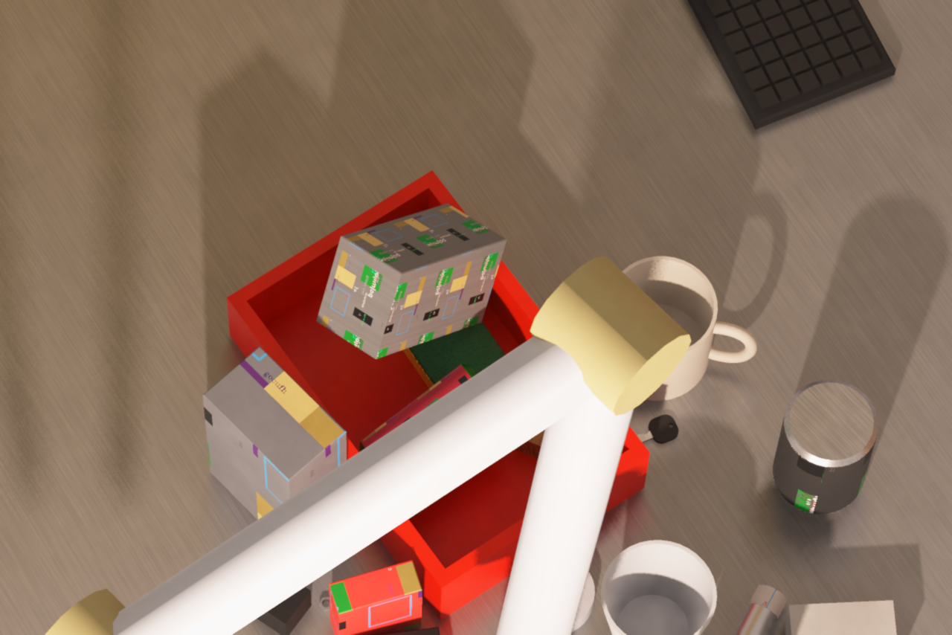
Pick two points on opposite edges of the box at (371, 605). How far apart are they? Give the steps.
True size ≈ 7.7 cm
Opposite edges: (330, 617), (421, 591)
Apparent size = √((421 − 330)² + (617 − 591)²) = 95 px
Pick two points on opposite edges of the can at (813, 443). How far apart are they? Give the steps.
True size ≈ 7.2 cm
Opposite edges: (780, 435), (870, 458)
Apparent size = √((870 − 780)² + (458 − 435)²) = 93 px
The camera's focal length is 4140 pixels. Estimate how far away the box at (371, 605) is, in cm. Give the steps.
Distance from the camera = focal length × true size ÷ apparent size = 4140 × 7.7 ÷ 95 = 335.6 cm
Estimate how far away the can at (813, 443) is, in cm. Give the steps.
Distance from the camera = focal length × true size ÷ apparent size = 4140 × 7.2 ÷ 93 = 320.5 cm
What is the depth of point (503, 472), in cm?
332.7
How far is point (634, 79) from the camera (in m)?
3.48
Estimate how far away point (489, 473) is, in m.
3.33
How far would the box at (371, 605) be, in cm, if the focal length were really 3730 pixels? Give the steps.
Distance from the camera = focal length × true size ÷ apparent size = 3730 × 7.7 ÷ 95 = 302.3 cm
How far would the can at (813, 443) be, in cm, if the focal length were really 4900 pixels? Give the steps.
Distance from the camera = focal length × true size ÷ apparent size = 4900 × 7.2 ÷ 93 = 379.4 cm
